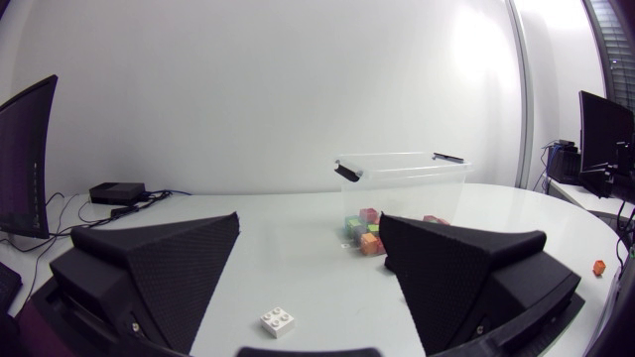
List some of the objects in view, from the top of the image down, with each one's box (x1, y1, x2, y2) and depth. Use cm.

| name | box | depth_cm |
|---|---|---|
| clear plastic box | [335, 153, 472, 254] | 37.5 |
| red cube | [359, 208, 378, 223] | 39.9 |
| orange cube | [361, 233, 378, 255] | 39.8 |
| white toy brick | [260, 307, 295, 338] | 22.7 |

